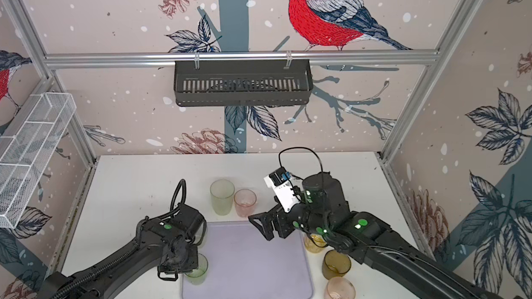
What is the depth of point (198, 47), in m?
0.953
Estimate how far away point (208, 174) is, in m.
1.223
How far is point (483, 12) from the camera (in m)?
0.814
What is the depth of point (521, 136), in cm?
68.0
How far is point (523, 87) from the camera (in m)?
0.669
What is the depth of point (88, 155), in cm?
122.9
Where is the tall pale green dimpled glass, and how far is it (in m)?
(221, 191), 0.986 m
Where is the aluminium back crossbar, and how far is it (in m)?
(180, 59), 0.945 m
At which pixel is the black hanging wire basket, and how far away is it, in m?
(197, 83), 0.952 m
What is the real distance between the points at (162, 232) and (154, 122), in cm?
62.1
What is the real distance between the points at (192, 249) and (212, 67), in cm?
54.9
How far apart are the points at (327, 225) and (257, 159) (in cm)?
70.4
